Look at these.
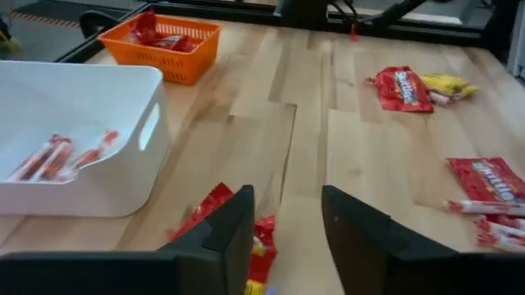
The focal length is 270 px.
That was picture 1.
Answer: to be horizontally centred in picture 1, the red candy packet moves left.
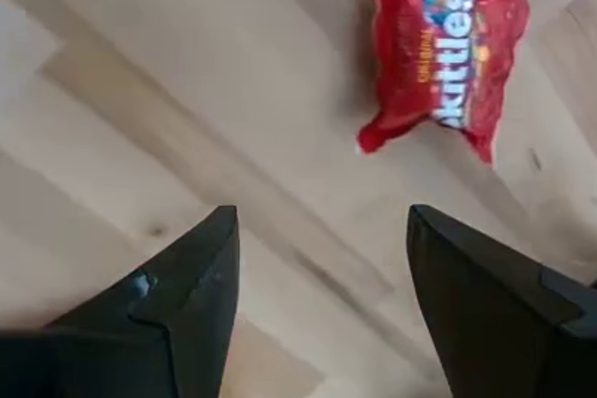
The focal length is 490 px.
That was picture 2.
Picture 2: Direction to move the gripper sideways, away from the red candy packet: left.
